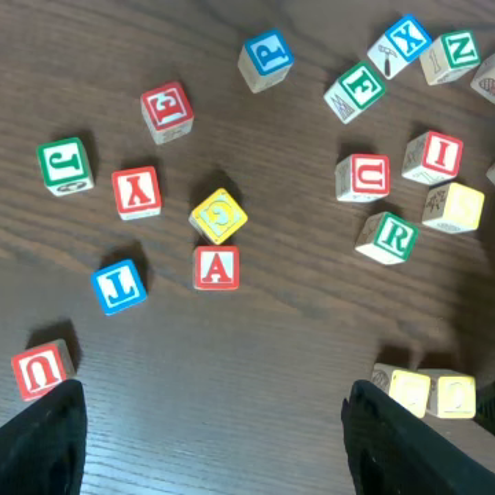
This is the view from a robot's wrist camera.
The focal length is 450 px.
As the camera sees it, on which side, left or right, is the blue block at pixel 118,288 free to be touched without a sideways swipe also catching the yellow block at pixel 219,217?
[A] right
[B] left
[B]
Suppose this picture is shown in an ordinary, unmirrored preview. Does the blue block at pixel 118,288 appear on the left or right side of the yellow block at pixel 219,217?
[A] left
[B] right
[A]
